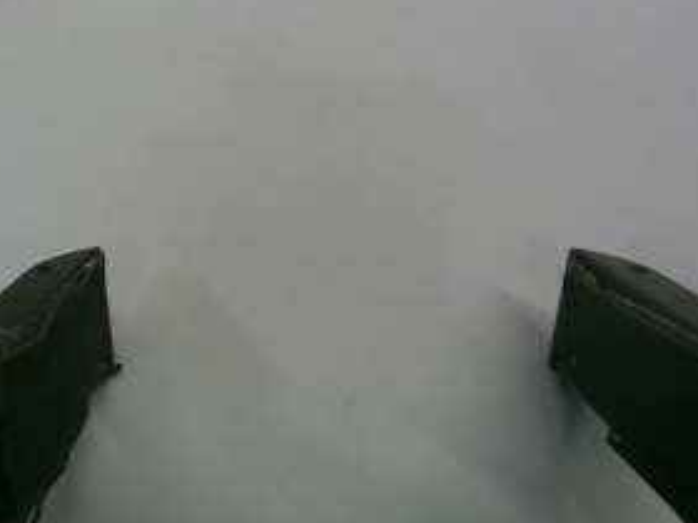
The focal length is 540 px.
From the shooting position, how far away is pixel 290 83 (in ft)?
0.45

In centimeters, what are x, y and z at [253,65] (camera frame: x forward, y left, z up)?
(13.8, 2.5, 5.1)

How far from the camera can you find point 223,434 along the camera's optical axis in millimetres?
102

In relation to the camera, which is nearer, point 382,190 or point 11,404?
point 11,404

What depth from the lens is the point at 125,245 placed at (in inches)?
4.52

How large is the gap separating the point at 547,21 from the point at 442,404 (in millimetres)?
112

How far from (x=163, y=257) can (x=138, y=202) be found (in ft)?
0.05

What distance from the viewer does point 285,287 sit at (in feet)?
0.38

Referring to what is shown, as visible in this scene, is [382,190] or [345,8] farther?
[345,8]

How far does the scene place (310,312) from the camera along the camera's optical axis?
11.4cm

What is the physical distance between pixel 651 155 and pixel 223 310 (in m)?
0.11

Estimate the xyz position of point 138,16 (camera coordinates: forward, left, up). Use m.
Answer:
(0.142, 0.058, 0.068)

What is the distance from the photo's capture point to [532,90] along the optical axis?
0.14m

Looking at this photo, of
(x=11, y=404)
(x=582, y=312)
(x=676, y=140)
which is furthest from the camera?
(x=676, y=140)

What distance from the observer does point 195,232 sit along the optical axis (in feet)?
0.39

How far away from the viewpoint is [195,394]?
0.10 metres

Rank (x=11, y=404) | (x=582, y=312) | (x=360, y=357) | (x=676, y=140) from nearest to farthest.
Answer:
(x=11, y=404) → (x=582, y=312) → (x=360, y=357) → (x=676, y=140)

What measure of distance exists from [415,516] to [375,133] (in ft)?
0.28

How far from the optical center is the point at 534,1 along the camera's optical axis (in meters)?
0.16

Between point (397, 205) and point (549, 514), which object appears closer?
point (549, 514)

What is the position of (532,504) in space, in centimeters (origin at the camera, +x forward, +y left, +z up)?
(10.4, -3.3, -4.4)

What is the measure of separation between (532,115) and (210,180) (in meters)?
0.08
